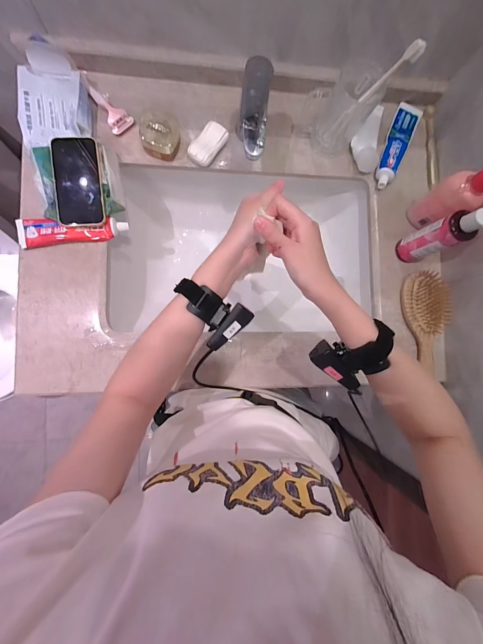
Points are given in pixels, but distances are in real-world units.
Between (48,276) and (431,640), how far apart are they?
59.8 cm

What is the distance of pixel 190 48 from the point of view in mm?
512

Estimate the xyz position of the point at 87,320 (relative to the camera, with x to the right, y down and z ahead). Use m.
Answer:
(-0.266, -0.003, 0.487)

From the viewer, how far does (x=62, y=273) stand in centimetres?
48.7

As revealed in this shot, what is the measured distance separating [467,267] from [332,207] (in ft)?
1.040

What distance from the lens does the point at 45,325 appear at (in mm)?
479

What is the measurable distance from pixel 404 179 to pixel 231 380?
1.760 feet

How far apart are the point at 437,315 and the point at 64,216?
694 mm

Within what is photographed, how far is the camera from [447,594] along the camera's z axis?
17.3 cm

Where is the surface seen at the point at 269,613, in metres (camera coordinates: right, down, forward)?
(0.015, 0.153, 0.147)

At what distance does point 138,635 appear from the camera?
0.132m

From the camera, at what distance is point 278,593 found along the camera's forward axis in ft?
0.514

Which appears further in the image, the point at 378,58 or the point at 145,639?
the point at 378,58

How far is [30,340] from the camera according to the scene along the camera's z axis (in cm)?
47.5

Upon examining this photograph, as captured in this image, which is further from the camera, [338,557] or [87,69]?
[87,69]

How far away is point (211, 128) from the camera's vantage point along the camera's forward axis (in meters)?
0.512

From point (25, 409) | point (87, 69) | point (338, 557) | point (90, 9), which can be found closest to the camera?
point (338, 557)

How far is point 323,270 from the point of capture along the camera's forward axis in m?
0.315

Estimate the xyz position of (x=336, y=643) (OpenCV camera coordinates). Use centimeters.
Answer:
(4.7, 15.9, 13.9)

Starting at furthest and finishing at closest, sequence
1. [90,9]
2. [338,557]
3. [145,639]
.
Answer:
[90,9] → [338,557] → [145,639]

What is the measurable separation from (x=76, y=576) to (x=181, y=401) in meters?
0.302

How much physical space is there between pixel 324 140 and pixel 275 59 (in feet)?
0.578

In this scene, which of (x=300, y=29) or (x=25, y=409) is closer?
(x=300, y=29)
